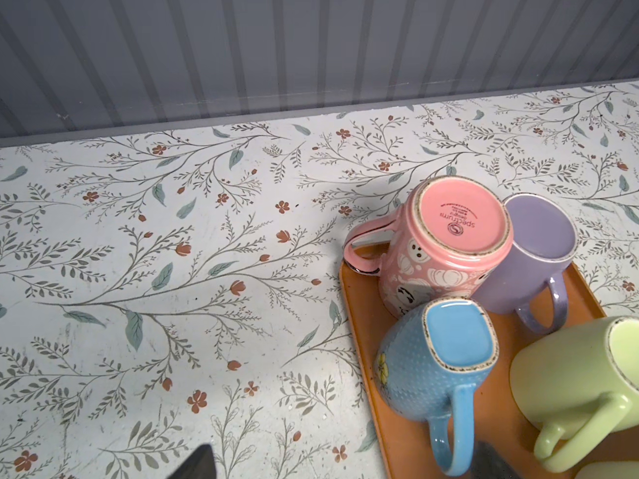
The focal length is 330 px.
- Cropping away the upper part of the picture bit by bit, which of the blue mug located at (438,351) or the purple mug located at (533,267) is the last to remain? Answer in JSON.
- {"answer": "the blue mug"}
- Where would the purple mug located at (533,267) land, bottom or top, once the image is given a quarter-turn clockwise? Answer in JSON.
- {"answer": "bottom"}
- To slide the pink mug located at (451,225) away from the centre of the photo, which side of it should I push, left or right? Answer in JSON.
- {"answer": "left"}
- Relative to the blue mug located at (438,351), does the gripper go toward or away from it when sliding slightly right in the camera's view? Answer in JSON.
- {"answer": "toward"}
- A caption banner slides in from one edge of the photo. From which edge, top or bottom, must it come to cover the purple mug located at (533,267) before the blue mug located at (438,351)? Answer in JSON.
- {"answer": "top"}
